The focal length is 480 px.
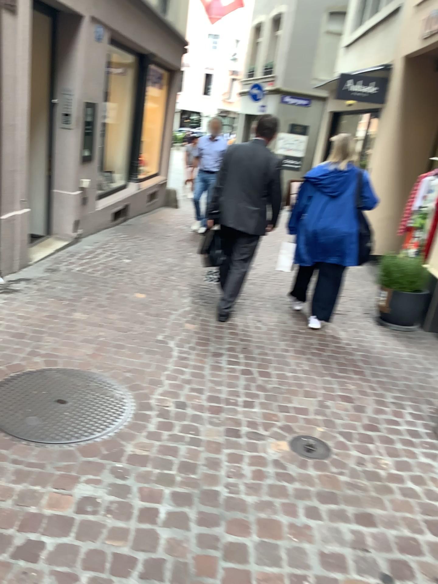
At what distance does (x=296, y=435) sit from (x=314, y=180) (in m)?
2.19

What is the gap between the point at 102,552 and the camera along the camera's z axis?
1.60m

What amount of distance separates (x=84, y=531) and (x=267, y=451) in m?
0.94

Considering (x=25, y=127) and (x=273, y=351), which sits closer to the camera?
(x=273, y=351)

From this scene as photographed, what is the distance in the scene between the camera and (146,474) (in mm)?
2016

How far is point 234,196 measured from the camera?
3820 mm

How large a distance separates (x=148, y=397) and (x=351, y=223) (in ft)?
7.14

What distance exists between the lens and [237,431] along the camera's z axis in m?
2.44

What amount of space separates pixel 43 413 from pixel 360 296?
3442 millimetres

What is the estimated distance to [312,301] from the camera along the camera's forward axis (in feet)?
13.8

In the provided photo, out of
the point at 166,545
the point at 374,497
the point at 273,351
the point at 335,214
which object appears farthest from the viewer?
the point at 335,214

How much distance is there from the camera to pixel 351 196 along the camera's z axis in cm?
377

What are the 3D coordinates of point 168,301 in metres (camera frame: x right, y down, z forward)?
(-0.44, 0.14, 4.29)

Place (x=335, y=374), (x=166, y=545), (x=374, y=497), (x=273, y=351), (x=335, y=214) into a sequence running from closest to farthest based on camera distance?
(x=166, y=545), (x=374, y=497), (x=335, y=374), (x=273, y=351), (x=335, y=214)

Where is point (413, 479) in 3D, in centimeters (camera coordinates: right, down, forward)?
(89, 88, 221)

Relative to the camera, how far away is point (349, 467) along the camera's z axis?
2248mm

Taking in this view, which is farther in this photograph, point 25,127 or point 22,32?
point 25,127

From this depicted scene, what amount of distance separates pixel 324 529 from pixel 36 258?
3990 millimetres

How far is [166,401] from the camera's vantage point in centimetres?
263

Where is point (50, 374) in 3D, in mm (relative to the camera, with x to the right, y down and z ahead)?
(-935, 492, 2686)

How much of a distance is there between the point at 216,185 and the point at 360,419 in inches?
84.4

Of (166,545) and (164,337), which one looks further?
(164,337)

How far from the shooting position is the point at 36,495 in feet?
5.91
